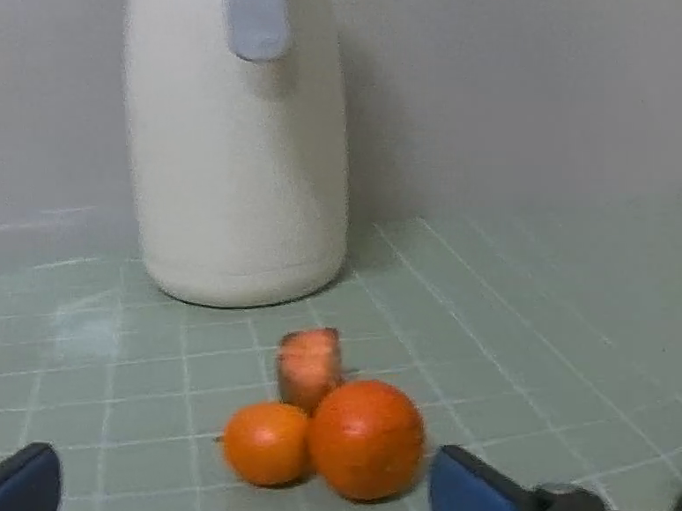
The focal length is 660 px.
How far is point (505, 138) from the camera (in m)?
0.509
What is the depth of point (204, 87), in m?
0.319
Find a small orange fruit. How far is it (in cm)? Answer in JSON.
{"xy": [263, 440], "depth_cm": 22.7}
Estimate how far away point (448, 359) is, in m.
0.309
